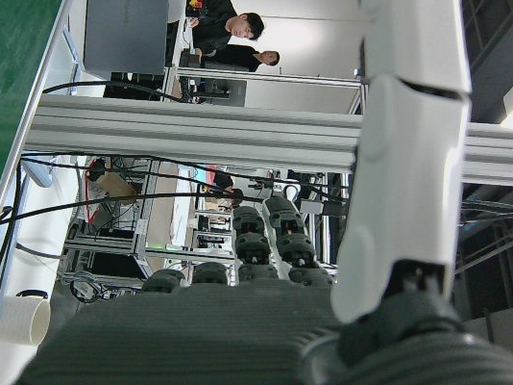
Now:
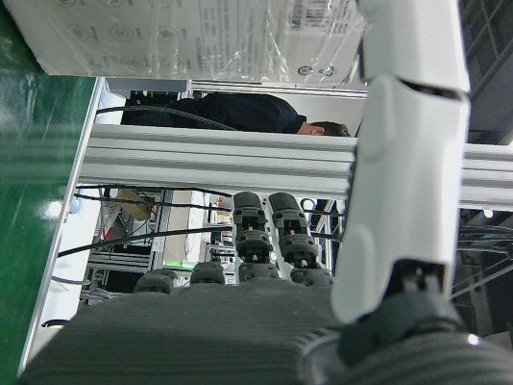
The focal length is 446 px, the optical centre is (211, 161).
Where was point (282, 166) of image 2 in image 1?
[228, 135]
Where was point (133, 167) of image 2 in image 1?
[89, 134]
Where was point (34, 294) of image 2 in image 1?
out of view
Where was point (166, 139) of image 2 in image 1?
[121, 108]
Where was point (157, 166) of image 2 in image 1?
[111, 133]
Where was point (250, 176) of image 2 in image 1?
[198, 144]
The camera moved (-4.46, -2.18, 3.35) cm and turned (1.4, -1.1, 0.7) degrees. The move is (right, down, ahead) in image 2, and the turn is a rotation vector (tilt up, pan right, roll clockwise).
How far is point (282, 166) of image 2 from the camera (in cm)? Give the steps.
Same point in image 1: (228, 135)
Lens distortion: small
With the camera's turn undone = (228, 135) rotated by (-1.4, 1.1, -0.7) degrees = (236, 146)
Disparity in x = 236 - 282 = -46 px
Pixels from centre = 236 - 211 = 25 px
Depth = (focal length · move right - pixels from centre · move ahead) / disparity = (446 · (-4.46) - 25 · 3.35) / (-46) = (-1989.16 - 83.75) / (-46) = -2072.91 / (-46) = 45.1 cm
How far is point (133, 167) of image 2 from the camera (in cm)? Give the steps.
Same point in image 1: (89, 134)
Lens distortion: small
With the camera's turn undone = (89, 134) rotated by (-1.4, 1.1, -0.7) degrees = (98, 146)
Disparity in x = 98 - 133 = -35 px
Pixels from centre = 98 - 211 = -113 px
Depth = (focal length · move right - pixels from centre · move ahead) / disparity = (446 · (-4.46) - (-113) · 3.35) / (-35) = (-1989.16 - (-378.55)) / (-35) = -1610.61 / (-35) = 46.0 cm
